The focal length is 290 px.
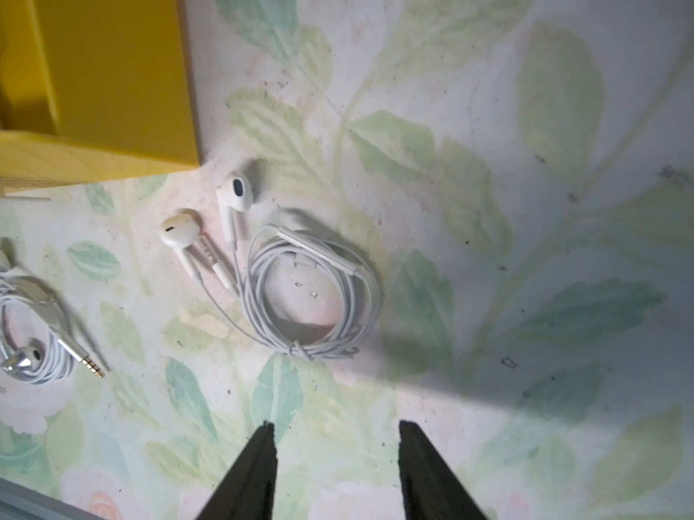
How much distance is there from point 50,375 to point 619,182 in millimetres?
296

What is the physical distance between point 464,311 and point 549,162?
5.8 cm

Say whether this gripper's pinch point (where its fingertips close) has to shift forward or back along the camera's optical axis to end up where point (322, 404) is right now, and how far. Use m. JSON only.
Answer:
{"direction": "forward", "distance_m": 0.044}

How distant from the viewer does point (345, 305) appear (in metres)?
0.127

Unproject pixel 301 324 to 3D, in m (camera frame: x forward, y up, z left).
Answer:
(0.134, -0.028, 0.021)

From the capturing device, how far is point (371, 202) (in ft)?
0.397

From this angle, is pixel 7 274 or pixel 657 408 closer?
pixel 657 408

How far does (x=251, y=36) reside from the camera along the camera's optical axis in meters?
0.121

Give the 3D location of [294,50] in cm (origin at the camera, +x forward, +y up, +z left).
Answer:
(11.8, 7.8, 2.1)

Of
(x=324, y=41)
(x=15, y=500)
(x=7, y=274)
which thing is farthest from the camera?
(x=15, y=500)

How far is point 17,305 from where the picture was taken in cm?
16.9

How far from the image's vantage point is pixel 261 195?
129mm

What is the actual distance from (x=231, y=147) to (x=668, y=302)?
17.4 centimetres

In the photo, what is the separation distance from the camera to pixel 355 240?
0.124 metres

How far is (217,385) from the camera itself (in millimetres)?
148

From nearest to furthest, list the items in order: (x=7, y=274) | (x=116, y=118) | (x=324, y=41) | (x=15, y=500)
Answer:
(x=116, y=118), (x=324, y=41), (x=7, y=274), (x=15, y=500)

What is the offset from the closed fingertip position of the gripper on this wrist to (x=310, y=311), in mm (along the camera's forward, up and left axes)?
(39, 31, 12)

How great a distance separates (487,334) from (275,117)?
0.394 feet

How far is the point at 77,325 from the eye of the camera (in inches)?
6.32

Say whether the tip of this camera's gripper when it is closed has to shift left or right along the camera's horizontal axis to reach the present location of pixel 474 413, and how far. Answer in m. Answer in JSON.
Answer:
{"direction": "right", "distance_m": 0.058}

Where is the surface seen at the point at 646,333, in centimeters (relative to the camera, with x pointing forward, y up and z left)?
(11.0, -2.4, -10.6)

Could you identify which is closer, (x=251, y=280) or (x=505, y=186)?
(x=505, y=186)

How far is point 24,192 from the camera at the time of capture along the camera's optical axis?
155 mm

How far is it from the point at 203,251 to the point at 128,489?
15.8 cm

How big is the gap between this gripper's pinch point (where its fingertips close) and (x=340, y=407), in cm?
4.4

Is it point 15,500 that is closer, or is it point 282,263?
point 282,263
